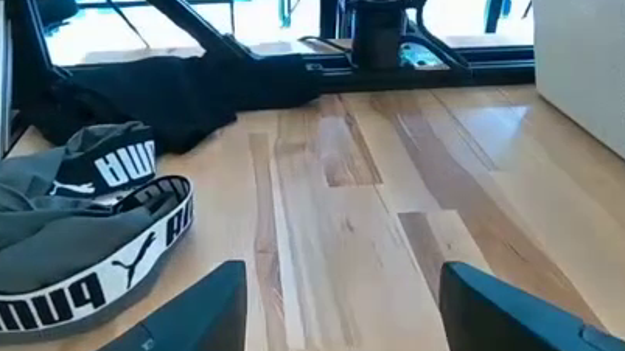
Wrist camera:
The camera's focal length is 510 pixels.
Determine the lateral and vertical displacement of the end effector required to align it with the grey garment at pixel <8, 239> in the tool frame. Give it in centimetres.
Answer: The sideways and vertical offset from the gripper's axis to the grey garment at pixel <8, 239> is 16.5 cm left and 5.6 cm down.
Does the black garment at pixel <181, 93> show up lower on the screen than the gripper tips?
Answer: No.
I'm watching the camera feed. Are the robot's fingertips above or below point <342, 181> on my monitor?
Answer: In the picture, the robot's fingertips are below point <342, 181>.
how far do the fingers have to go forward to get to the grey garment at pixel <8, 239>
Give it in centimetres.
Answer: About 13.8 cm along the axis.
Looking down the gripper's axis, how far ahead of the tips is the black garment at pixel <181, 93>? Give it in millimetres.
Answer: 385 mm ahead.
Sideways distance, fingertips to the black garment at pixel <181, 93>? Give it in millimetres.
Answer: Roughly 130 mm left for the black garment at pixel <181, 93>.
